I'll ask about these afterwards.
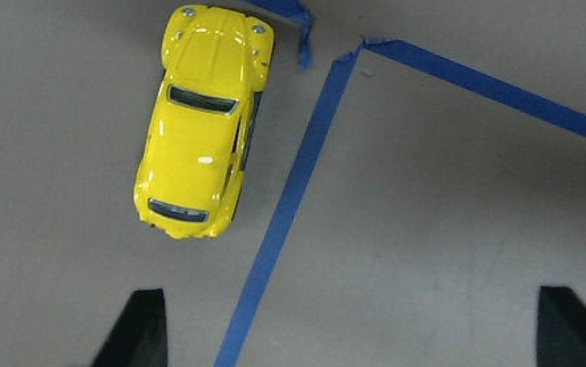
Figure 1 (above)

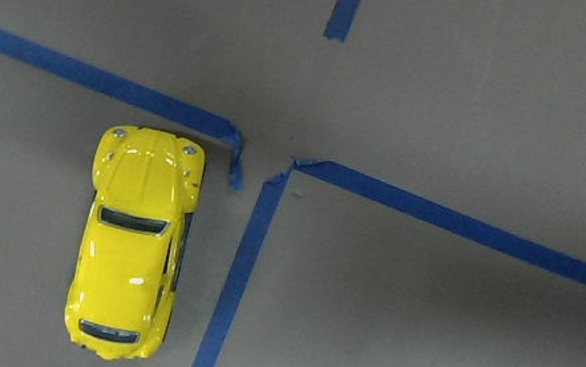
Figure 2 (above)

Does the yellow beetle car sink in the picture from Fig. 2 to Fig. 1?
no
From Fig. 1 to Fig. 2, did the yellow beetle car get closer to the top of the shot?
no
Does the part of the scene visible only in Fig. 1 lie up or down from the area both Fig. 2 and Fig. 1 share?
down
